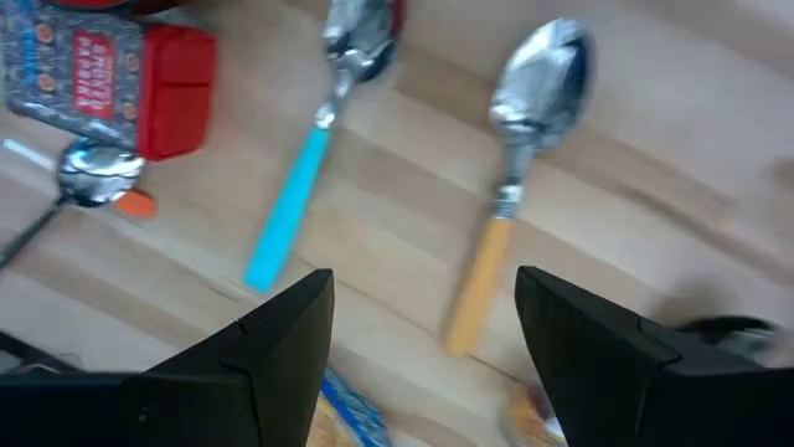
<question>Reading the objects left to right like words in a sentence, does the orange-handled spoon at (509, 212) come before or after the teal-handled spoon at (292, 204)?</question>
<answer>after</answer>
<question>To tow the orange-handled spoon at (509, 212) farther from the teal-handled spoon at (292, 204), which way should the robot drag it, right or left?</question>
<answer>right</answer>
